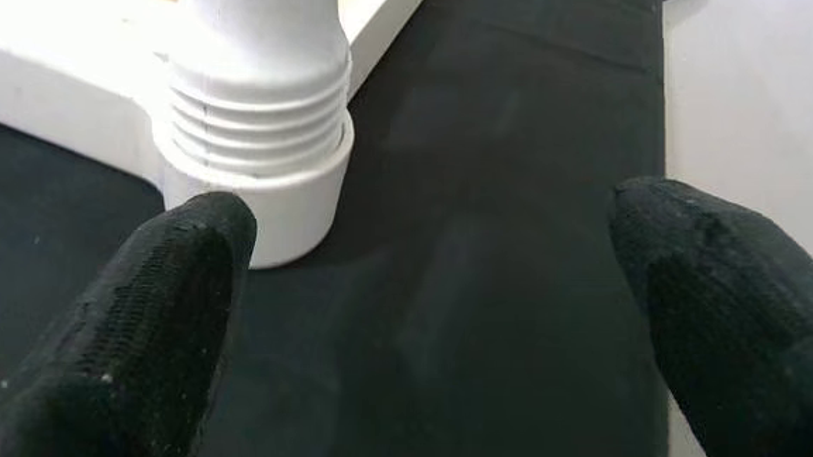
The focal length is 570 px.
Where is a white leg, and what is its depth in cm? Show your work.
Location: (254, 123)
Edges: (179, 37), (345, 39)
Size in the image = √((345 - 179)² + (39 - 37)²) = 166 px
Physical size ≈ 4.4 cm
Depth = focal length × physical size / size in the image = 570 × 4.4 / 166 = 15.1 cm
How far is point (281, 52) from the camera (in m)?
0.14
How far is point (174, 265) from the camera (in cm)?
7.1
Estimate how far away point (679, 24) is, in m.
0.61
